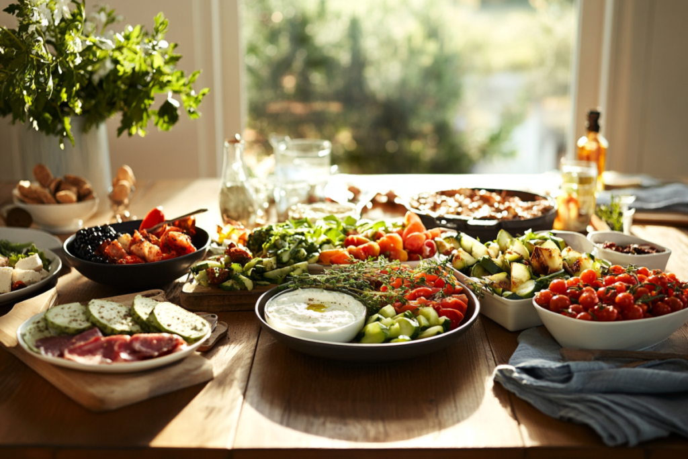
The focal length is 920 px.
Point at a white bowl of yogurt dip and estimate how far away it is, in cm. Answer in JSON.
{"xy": [316, 314], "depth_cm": 129.3}
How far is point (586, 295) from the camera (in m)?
1.269
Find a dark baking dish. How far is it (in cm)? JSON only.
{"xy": [491, 225], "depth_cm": 167.2}
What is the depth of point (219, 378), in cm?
124.6
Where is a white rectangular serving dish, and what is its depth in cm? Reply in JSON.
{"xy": [522, 307], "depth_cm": 136.3}
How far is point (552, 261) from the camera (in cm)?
143.2
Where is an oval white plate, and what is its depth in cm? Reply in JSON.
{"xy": [107, 366], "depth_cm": 117.6}
